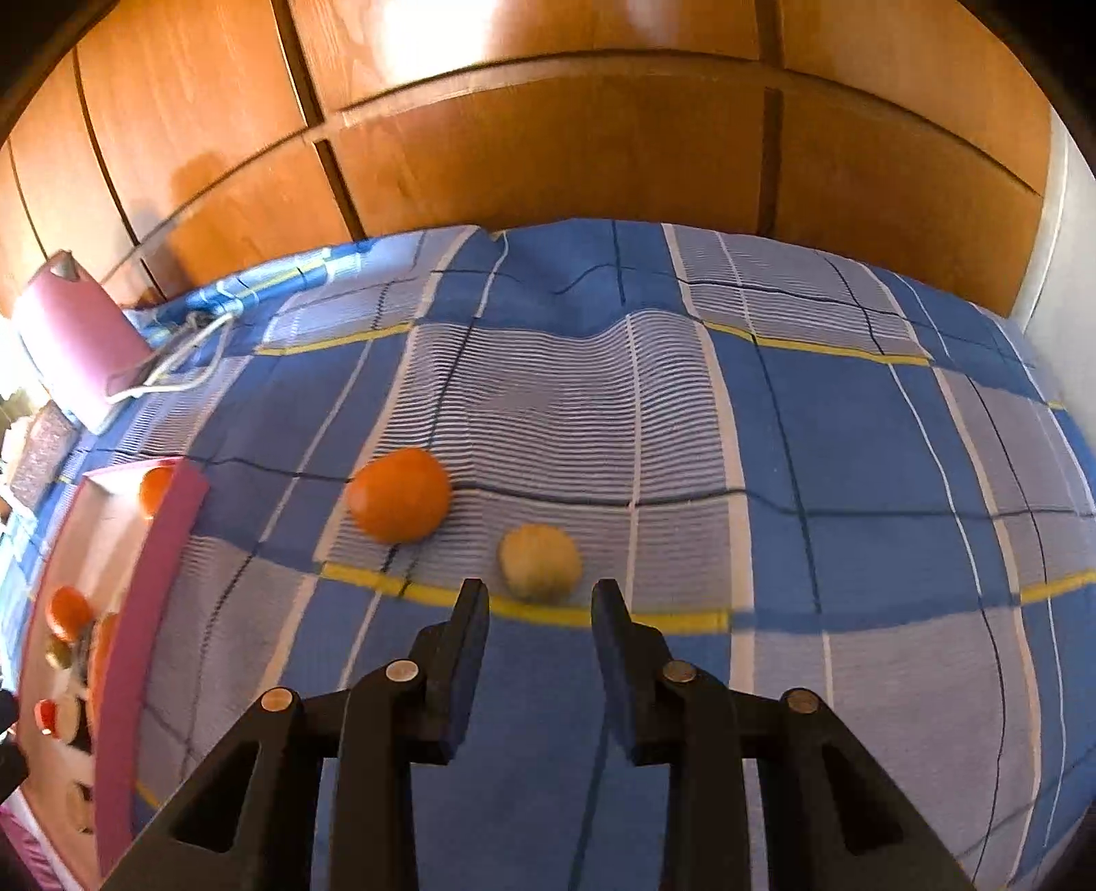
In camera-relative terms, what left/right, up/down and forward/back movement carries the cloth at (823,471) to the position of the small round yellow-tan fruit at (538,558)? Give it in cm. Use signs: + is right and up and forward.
[-12.5, -2.9, -1.8]
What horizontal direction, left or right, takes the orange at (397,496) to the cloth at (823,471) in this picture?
right
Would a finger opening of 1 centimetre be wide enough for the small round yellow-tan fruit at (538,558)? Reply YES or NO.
NO.
